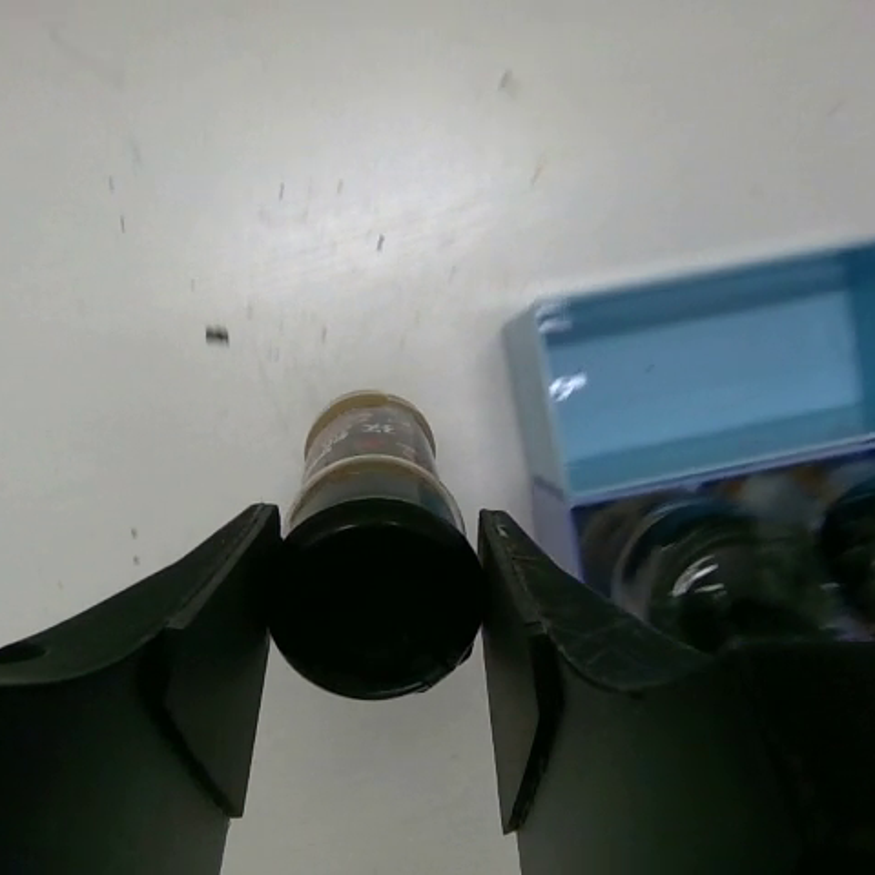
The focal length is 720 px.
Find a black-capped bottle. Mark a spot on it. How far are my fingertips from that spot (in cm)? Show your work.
Where the fingertips would meet: at (378, 525), depth ≈ 14.9 cm
Black-capped bottle: at (719, 575), depth ≈ 22.2 cm
Ahead = object depth - fingertip depth = 22.2 - 14.9 = 7.3 cm
Right of the fingertips ≈ 10.4 cm
Down from the fingertips ≈ 2.4 cm
Straight-line distance = sqrt(ahead^2 + right^2 + down^2) = sqrt(7.3^2 + 10.4^2 + 2.4^2) = 12.9 cm
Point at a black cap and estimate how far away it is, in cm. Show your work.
Location: (374, 602)
Edges: (283, 568), (476, 632)
Size in the image = sqrt((476 - 283)^2 + (632 - 568)^2) = 203 px
Actual size ≈ 3.8 cm
Depth = focal length * actual size / size in the image = 720 * 3.8 / 203 = 13.5 cm
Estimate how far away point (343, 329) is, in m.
0.33
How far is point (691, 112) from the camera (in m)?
0.32
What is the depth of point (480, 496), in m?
0.34
